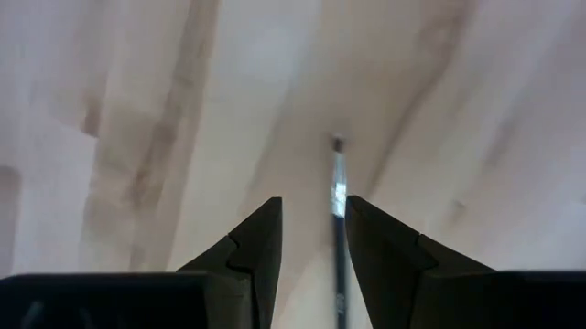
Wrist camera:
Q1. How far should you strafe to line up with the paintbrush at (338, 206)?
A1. right: 0.012 m

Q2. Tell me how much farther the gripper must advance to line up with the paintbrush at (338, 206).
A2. 0.038 m

